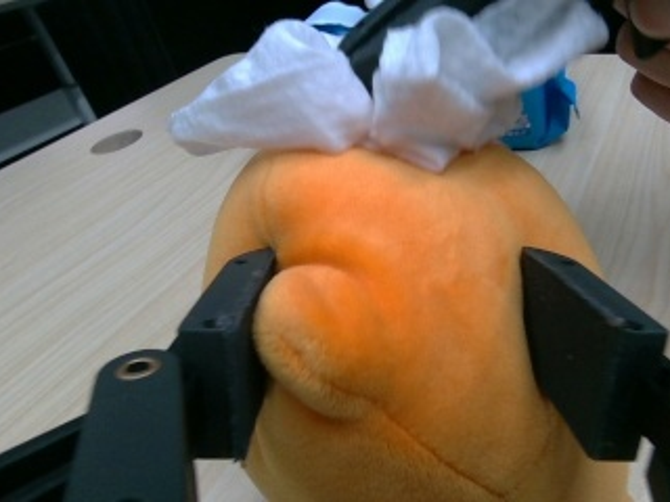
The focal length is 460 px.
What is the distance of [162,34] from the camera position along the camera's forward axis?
1390mm

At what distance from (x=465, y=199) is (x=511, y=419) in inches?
1.64

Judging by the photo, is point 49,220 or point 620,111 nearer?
point 620,111

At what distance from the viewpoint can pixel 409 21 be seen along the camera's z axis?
102 millimetres

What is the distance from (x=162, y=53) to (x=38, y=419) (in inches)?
58.93

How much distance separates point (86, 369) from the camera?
0.719 ft

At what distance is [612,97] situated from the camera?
12.88 inches

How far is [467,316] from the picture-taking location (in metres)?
0.080

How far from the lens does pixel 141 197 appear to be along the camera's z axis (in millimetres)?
345

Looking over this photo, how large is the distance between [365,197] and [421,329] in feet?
0.105

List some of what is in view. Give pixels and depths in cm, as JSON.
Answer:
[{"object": "plush", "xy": [396, 314], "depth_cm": 7.7}]

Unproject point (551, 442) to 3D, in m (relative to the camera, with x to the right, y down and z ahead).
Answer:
(0.039, 0.034, 0.079)

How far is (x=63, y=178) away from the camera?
1.320ft

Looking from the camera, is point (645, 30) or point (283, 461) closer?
point (283, 461)

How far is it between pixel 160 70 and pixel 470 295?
1670mm

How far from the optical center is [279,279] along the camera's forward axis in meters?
0.078

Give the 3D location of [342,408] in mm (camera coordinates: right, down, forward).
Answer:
(1, 25, 73)

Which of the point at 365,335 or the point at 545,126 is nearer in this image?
the point at 365,335
